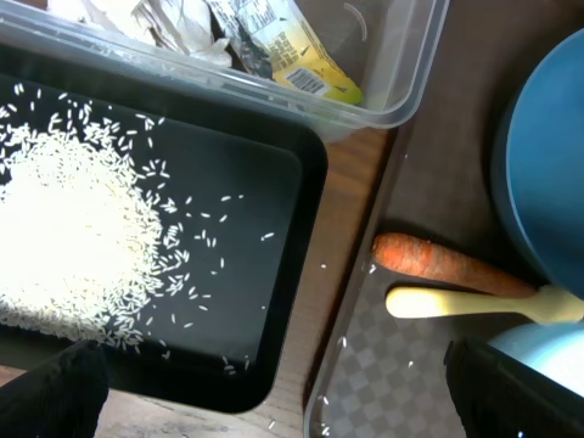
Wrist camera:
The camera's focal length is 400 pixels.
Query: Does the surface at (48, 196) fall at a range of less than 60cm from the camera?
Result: yes
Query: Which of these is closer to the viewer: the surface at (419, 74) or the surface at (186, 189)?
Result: the surface at (419, 74)
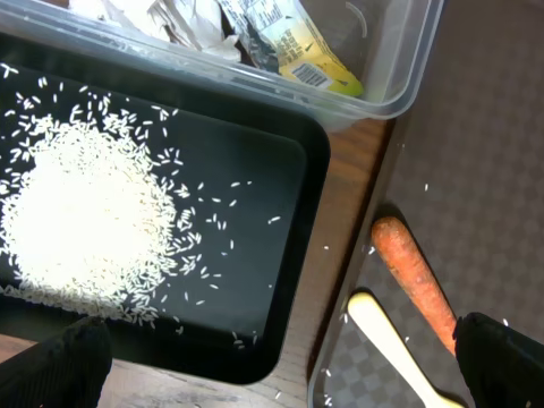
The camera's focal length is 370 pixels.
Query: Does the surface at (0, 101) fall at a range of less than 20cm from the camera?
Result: no
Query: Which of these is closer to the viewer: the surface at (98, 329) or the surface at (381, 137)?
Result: the surface at (98, 329)
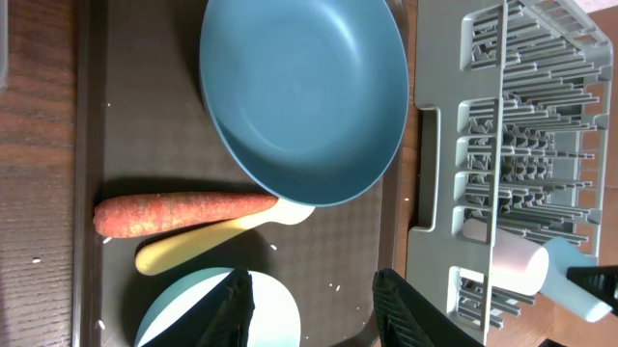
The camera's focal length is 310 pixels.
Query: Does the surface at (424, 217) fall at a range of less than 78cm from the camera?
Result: yes
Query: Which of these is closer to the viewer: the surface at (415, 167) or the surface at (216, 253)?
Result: the surface at (216, 253)
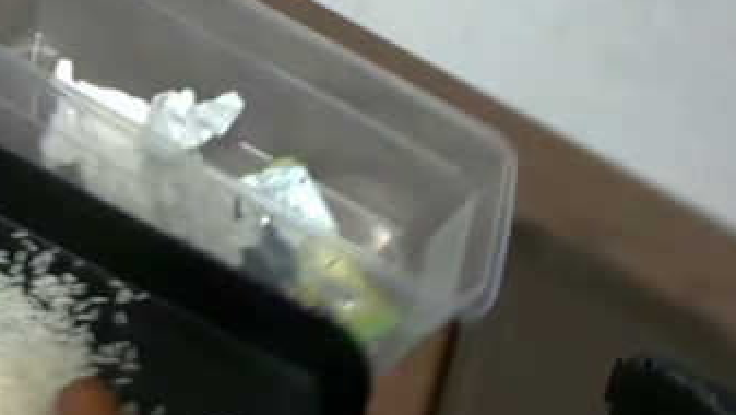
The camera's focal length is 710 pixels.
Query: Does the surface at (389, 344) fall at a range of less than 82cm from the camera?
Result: yes
